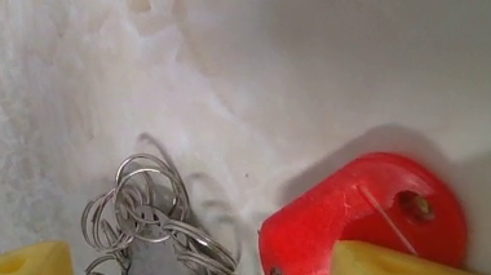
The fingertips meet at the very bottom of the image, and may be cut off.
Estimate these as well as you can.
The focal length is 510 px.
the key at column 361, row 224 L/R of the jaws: Right
